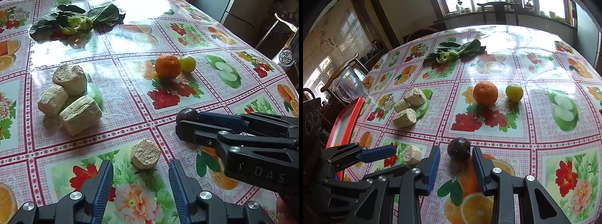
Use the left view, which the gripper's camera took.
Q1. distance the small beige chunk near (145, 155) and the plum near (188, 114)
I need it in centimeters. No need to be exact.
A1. 6 cm.

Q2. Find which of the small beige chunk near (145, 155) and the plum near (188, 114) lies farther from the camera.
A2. The plum.

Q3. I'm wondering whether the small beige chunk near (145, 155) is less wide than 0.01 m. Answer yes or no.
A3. No.

